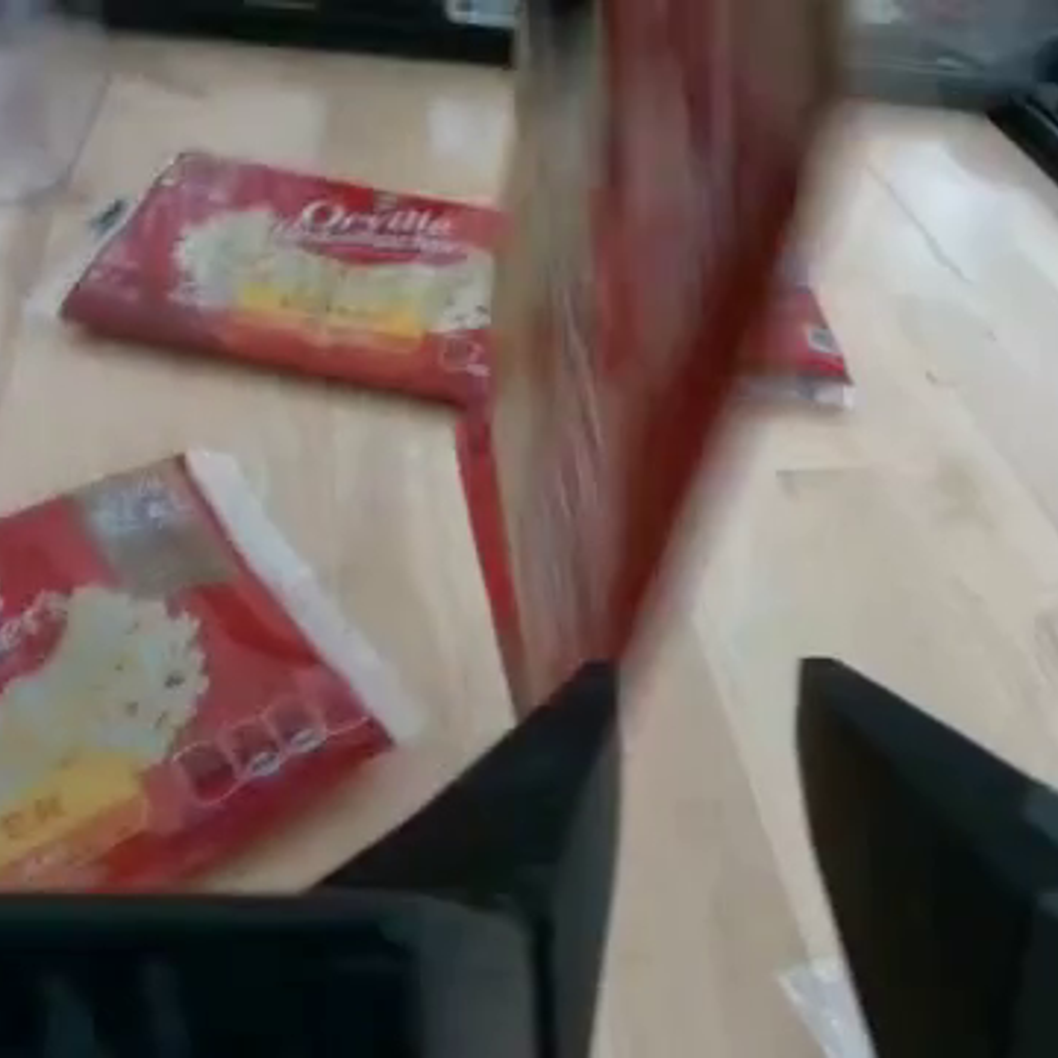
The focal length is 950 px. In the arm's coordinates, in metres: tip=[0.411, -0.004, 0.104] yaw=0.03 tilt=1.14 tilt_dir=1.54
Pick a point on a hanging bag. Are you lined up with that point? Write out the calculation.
Hanging bag: pixel (639, 324)
Where the gripper would land if lowered straight down: (584, 1013)
Error right in the image: about -0.011 m (measured in the arm's xy plane; from this camera angle, the point appears right of the landing spot)
Error up in the image: about 0.042 m
Image right, in the arm's axes = (cos(yaw), sin(yaw)) = (cos(0.03), sin(0.03)) = (1.000, 0.030)
Image up, in the arm's axes = (-sin(yaw), cos(yaw)) = (-0.030, 1.000)
Move = error right * image right + error up * image up = -0.011 * (1.000, 0.030) + 0.042 * (-0.030, 1.000) = (-0.012, 0.042) m
Goal = tip + move = (0.411, -0.004) + (-0.012, 0.042) = (0.399, 0.038) m
Distance to move = sqrt((-0.012)^2 + 0.042^2) = 0.044 m
Lined up (within 0.02 m)? 0.044 >= 0.02, so no
